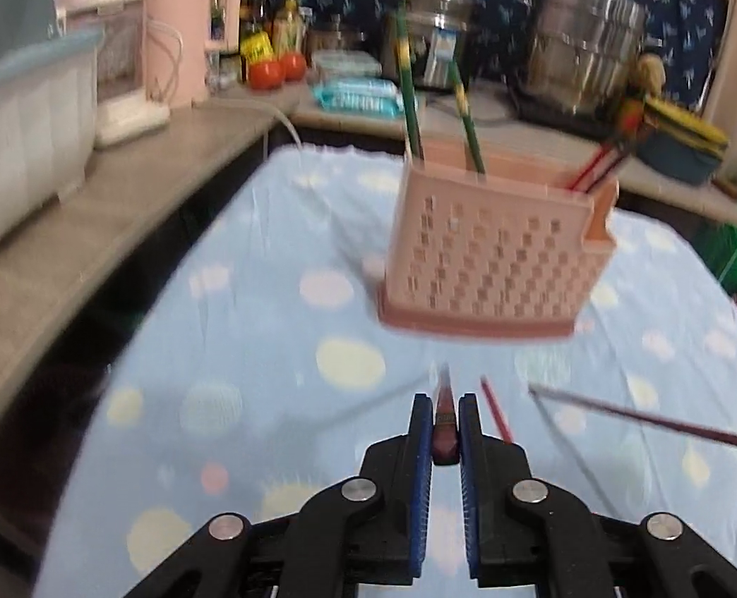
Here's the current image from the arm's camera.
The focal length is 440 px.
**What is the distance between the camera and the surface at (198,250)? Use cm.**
42.1 cm

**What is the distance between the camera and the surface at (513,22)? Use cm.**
103.7 cm

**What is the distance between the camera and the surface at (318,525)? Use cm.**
6.6 cm

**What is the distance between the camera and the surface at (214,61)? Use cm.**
77.7 cm

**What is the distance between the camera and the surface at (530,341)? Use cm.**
36.8 cm

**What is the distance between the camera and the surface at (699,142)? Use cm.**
68.2 cm

